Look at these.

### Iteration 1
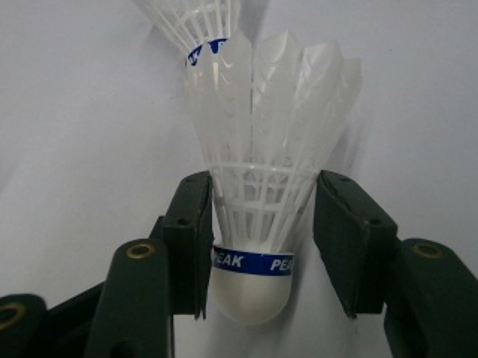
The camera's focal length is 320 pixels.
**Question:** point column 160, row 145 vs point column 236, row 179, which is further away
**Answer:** point column 160, row 145

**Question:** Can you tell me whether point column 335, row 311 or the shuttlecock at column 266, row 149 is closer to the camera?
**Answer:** the shuttlecock at column 266, row 149

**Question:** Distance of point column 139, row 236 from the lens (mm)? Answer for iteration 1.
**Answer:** 134 millimeters

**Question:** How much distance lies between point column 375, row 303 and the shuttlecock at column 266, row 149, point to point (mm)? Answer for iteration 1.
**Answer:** 44 millimeters


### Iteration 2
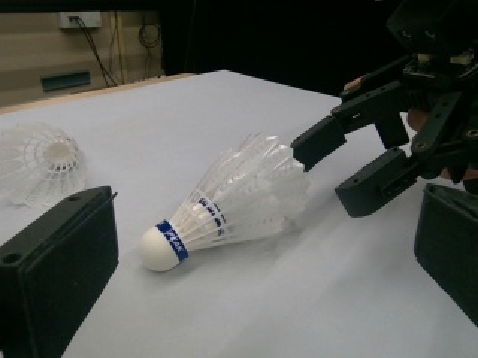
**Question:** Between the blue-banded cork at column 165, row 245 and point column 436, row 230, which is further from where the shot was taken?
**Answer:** the blue-banded cork at column 165, row 245


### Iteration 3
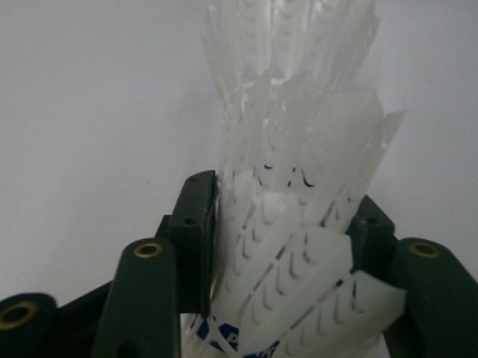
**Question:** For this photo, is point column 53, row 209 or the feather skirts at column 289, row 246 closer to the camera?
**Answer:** the feather skirts at column 289, row 246

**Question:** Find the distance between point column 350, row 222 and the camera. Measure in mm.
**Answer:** 82 millimeters

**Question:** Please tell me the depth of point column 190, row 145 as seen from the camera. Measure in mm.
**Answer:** 149 millimeters

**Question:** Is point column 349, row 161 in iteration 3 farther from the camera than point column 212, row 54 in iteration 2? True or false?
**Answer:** false

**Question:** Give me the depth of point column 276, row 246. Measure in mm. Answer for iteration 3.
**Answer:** 76 millimeters

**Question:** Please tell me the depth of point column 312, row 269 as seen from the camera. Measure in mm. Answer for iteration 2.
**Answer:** 204 millimeters

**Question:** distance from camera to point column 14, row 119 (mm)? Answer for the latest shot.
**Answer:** 179 millimeters

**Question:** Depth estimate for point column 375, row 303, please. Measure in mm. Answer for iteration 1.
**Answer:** 71 millimeters

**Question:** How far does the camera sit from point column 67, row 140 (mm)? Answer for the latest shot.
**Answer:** 164 millimeters

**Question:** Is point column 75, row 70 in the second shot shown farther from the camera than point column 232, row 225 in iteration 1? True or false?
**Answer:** true

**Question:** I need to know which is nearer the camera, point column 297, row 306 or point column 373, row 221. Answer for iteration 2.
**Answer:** point column 297, row 306

